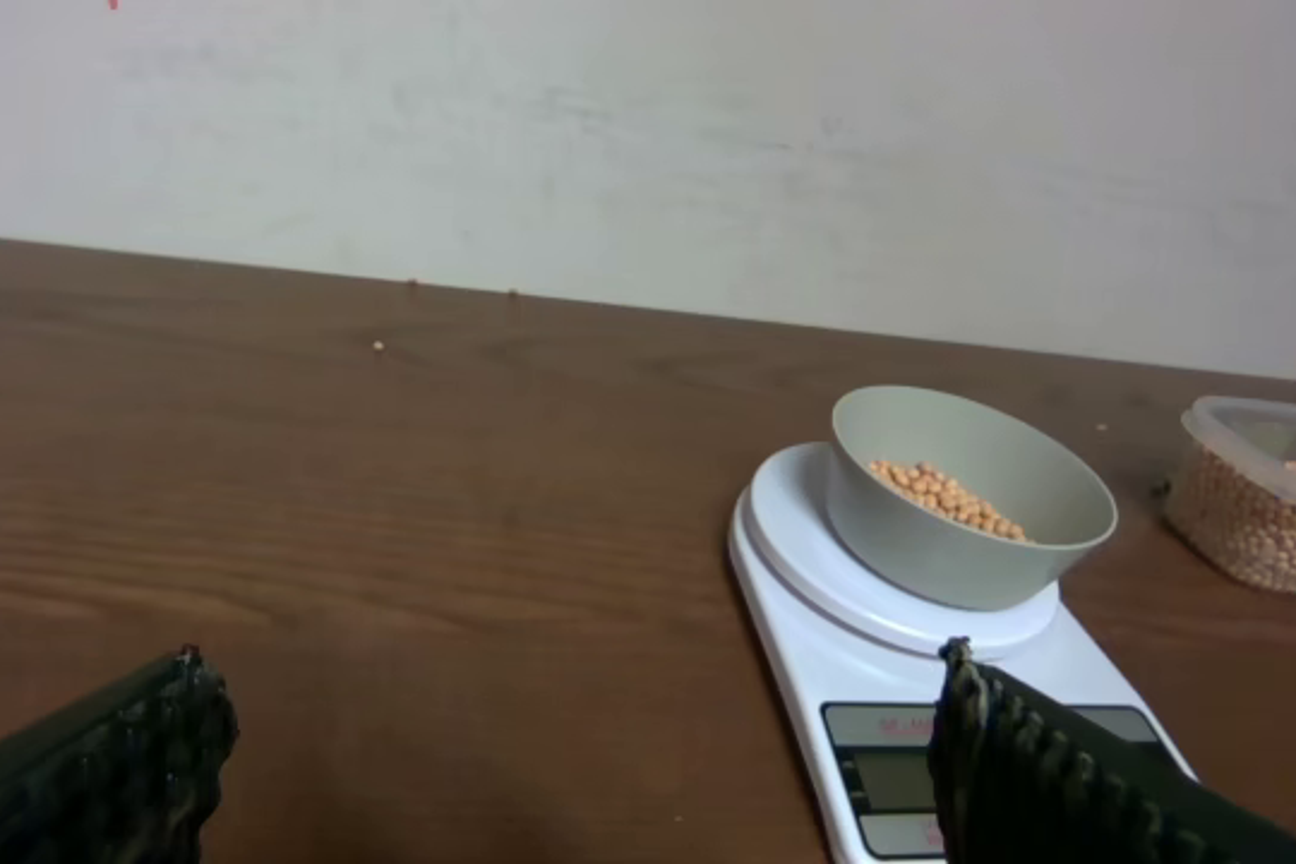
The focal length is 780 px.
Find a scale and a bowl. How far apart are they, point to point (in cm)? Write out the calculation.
Scale: pixel (853, 634), depth ≈ 31.4 cm
Bowl: pixel (970, 567), depth ≈ 29.7 cm
Difference across the image ≈ 4.9 cm
Depth difference = 31.4 − 29.7 = 1.7 cm
Distance = √(difference across the image² + depth difference²) = √(4.9² + 1.7²) = 5.2 cm
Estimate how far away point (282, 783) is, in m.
0.25
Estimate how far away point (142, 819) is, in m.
0.08
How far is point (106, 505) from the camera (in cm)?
33.9
